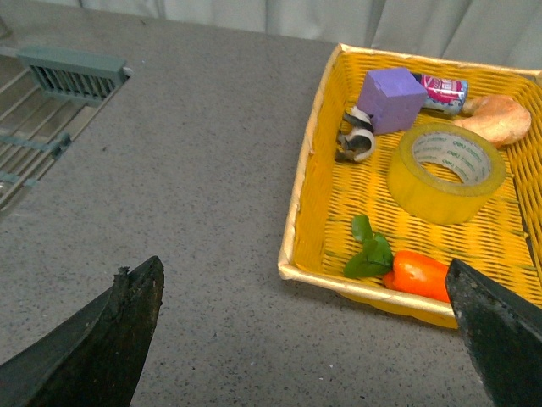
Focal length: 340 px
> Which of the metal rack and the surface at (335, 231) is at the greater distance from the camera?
the metal rack
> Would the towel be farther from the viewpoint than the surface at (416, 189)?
no towel in this image
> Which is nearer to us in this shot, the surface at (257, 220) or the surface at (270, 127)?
the surface at (257, 220)
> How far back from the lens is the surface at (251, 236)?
0.357 metres
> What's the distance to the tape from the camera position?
0.418 metres
